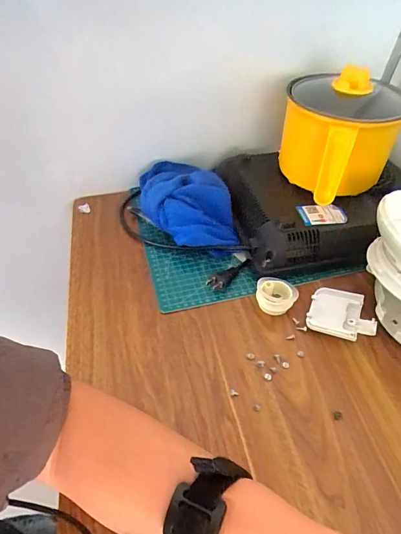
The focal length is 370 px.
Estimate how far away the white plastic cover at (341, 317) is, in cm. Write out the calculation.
Opposite edges: (306, 313), (377, 330)
True span ~ 9.2 cm
Span in pixels = sqrt((377 - 306)**2 + (330 - 313)**2) = 73 px
Distance = focal length * true span / span in pixels = 370 * 9.2 / 73 = 46.6 cm
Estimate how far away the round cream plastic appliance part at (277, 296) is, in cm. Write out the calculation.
Opposite edges: (255, 295), (299, 295)
True span ~ 5.8 cm
Span in pixels = 299 - 255 = 44 px
Distance = focal length * true span / span in pixels = 370 * 5.8 / 44 = 48.8 cm
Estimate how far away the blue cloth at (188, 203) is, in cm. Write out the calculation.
Opposite edges: (138, 203), (231, 203)
True span ~ 14.8 cm
Span in pixels = 231 - 138 = 93 px
Distance = focal length * true span / span in pixels = 370 * 14.8 / 93 = 58.9 cm
